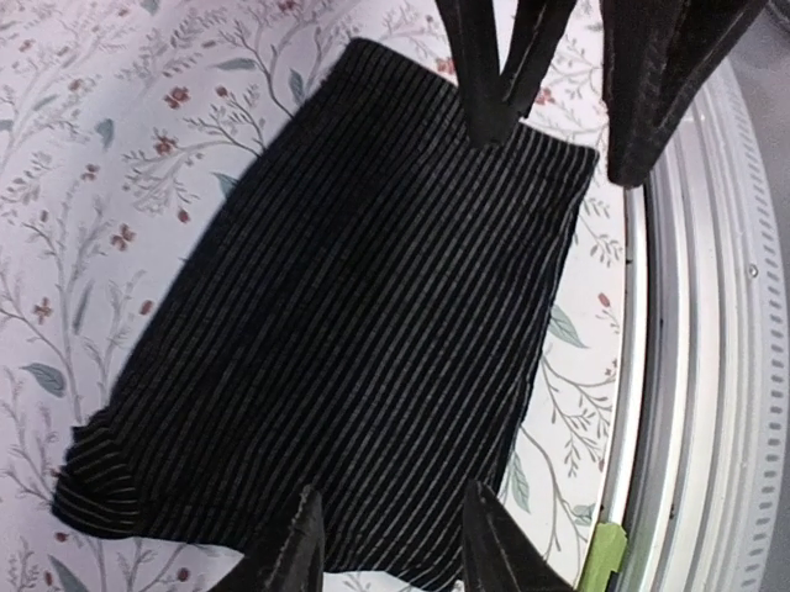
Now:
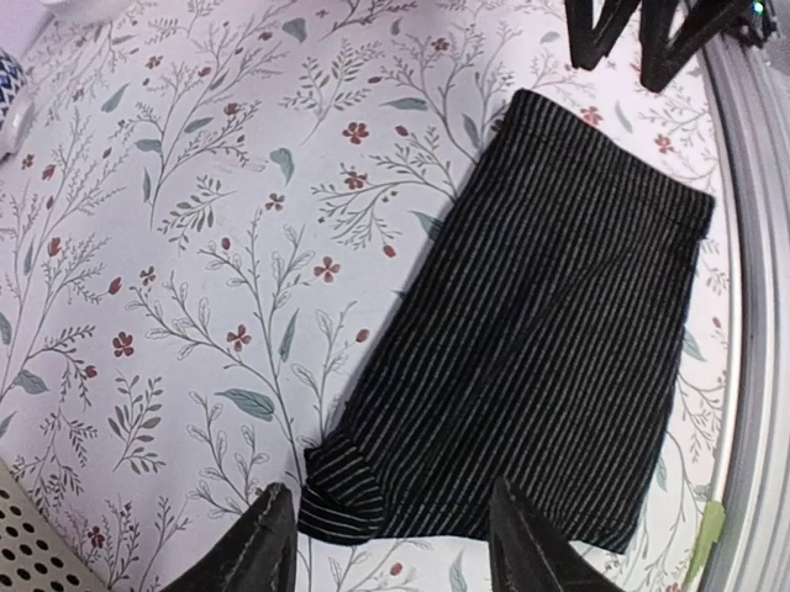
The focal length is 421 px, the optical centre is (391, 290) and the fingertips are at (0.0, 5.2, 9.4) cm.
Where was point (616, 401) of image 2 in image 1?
[437, 400]
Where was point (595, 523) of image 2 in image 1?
[404, 553]
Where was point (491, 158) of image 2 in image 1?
[304, 110]
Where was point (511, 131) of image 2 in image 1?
[333, 81]
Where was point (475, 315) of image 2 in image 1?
[252, 285]
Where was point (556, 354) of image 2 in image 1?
[349, 336]
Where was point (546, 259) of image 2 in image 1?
[347, 220]
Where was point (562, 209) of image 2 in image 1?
[382, 163]
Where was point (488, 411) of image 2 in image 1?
[261, 401]
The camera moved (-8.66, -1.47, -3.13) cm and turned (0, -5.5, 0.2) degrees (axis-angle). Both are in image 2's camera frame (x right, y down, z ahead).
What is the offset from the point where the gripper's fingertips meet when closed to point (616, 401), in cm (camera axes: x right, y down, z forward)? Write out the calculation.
In image 1: (437, 400)
Lens distortion: too large to triangulate
Estimated depth ≈ 20.3 cm
Right of the camera ≈ 12.3 cm
Down from the camera ≈ 6.1 cm
From the fingertips = (right, down, depth) - fingertips = (12.3, 6.1, 20.3) - (0.0, 5.2, 9.4) = (12.3, 0.9, 10.9) cm
Would the fingertips close on that exact spot? no
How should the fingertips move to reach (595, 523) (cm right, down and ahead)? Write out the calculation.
In image 1: (404, 553)
Lens distortion: too large to triangulate
Estimated depth ≈ 18.3 cm
Right of the camera ≈ 10.9 cm
Down from the camera ≈ 12.5 cm
From the fingertips = (right, down, depth) - fingertips = (10.9, 12.5, 18.3) - (0.0, 5.2, 9.4) = (10.9, 7.3, 8.9) cm
Would the fingertips close on that exact spot? no
